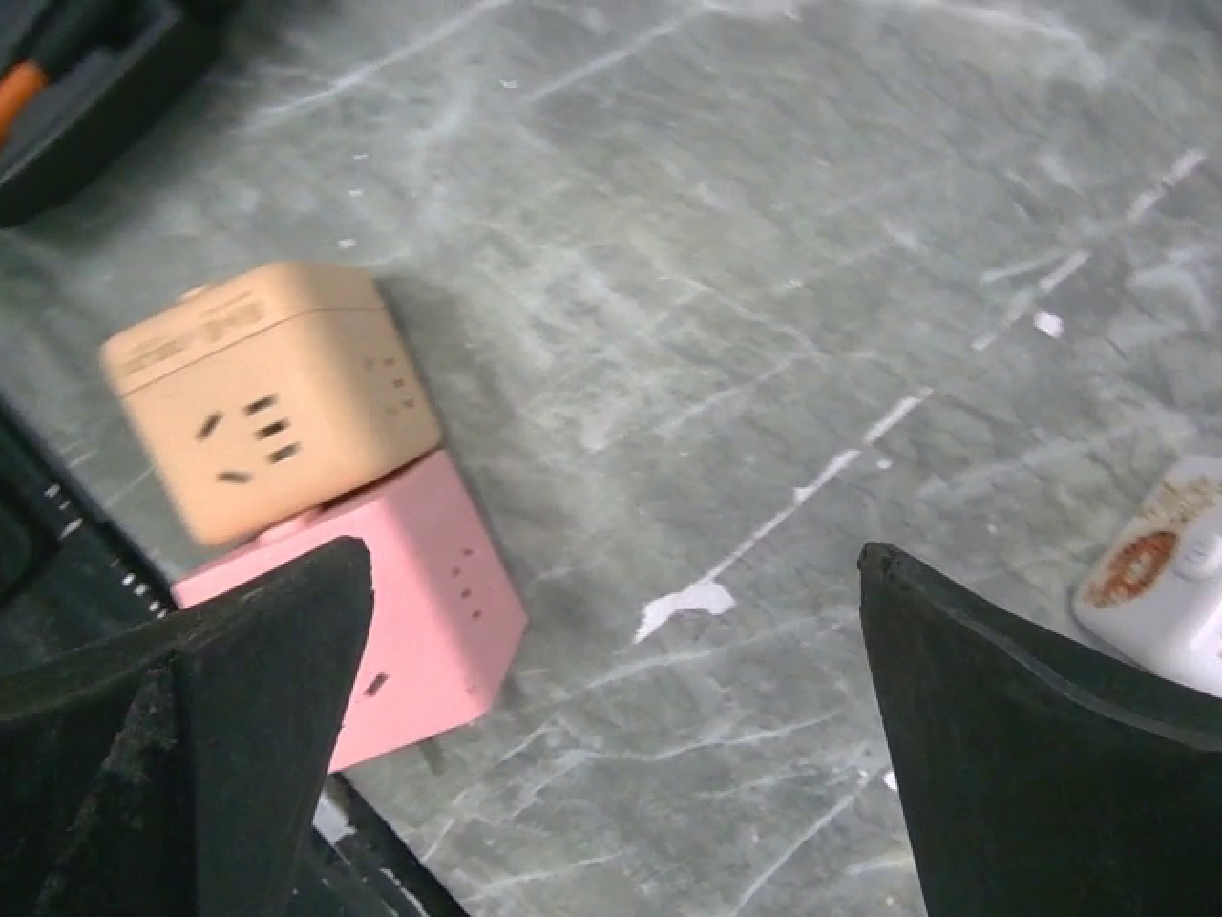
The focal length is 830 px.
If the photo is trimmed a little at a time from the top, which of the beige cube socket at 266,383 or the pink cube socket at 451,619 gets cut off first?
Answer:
the beige cube socket
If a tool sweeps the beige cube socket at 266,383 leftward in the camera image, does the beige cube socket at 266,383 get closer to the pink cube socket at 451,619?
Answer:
no
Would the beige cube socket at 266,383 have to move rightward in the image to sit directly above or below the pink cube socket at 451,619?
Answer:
yes
